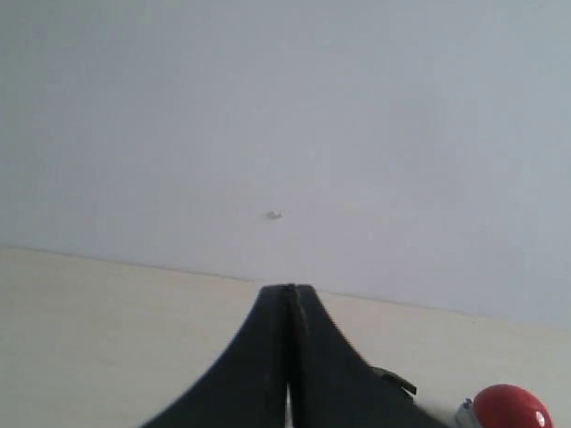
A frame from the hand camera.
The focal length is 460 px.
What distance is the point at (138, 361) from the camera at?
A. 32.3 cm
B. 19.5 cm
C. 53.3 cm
C. 53.3 cm
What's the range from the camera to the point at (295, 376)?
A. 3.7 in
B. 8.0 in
A. 3.7 in
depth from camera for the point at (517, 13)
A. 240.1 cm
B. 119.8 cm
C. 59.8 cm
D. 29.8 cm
C. 59.8 cm
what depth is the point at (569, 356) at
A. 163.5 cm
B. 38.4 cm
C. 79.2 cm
C. 79.2 cm
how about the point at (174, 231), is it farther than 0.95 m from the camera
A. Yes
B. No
B. No
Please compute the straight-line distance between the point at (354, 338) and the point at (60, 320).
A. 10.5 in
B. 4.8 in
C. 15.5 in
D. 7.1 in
C. 15.5 in
